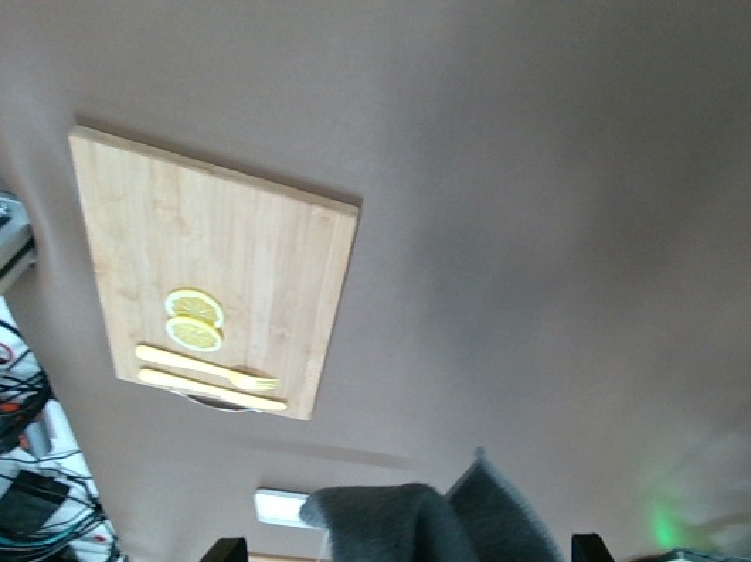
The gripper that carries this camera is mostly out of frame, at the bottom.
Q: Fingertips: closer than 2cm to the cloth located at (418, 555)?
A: no
